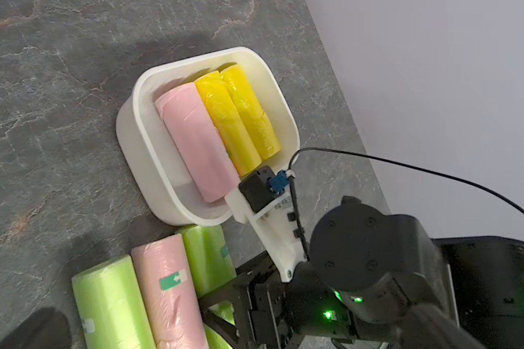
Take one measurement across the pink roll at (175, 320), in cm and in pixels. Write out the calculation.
Physical span ≈ 4.6 cm
Edge pixels: (151, 327), (200, 315)
Apparent span = √((200 - 151)² + (327 - 315)²) = 50 px
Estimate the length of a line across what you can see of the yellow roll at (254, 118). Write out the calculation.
Physical span ≈ 11.8 cm
Edge pixels: (228, 67), (273, 154)
Apparent span = √((273 - 228)² + (154 - 67)²) = 98 px
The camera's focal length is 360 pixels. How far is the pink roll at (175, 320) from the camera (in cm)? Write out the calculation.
Distance from the camera = focal length × physical span / apparent span = 360 × 4.6 / 50 = 33.1 cm
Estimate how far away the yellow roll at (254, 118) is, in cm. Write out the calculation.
Distance from the camera = focal length × physical span / apparent span = 360 × 11.8 / 98 = 43.3 cm
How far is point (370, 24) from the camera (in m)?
0.79
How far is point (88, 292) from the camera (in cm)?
28.3
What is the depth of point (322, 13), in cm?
85.1
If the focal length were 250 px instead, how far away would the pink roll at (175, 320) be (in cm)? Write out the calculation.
Distance from the camera = focal length × physical span / apparent span = 250 × 4.6 / 50 = 23.0 cm
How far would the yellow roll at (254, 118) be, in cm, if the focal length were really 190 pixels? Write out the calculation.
Distance from the camera = focal length × physical span / apparent span = 190 × 11.8 / 98 = 22.9 cm
